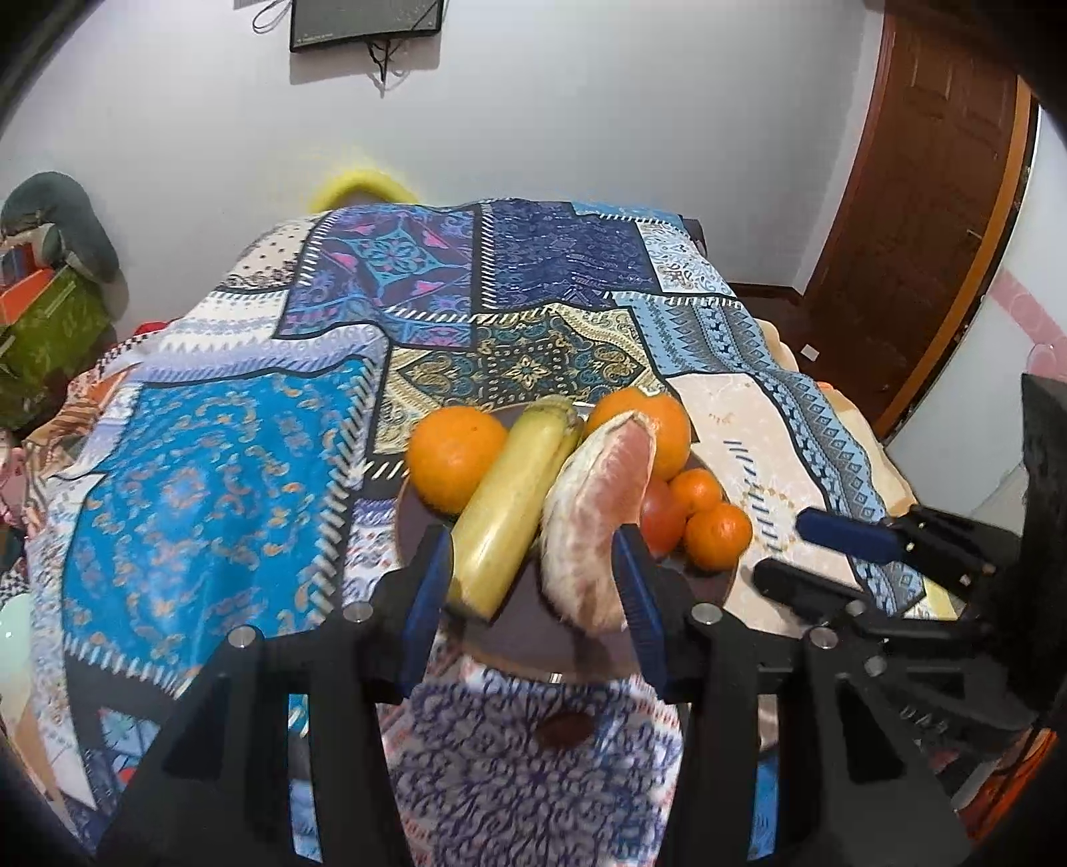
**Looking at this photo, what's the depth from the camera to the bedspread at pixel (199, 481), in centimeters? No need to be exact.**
19 cm

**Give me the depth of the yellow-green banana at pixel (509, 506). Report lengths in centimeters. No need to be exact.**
18 cm

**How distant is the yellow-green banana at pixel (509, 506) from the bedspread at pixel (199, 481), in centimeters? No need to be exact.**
20 cm

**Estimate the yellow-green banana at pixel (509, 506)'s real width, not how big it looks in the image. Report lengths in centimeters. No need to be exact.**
3 cm

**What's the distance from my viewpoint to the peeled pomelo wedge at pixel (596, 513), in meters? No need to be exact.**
0.17 m

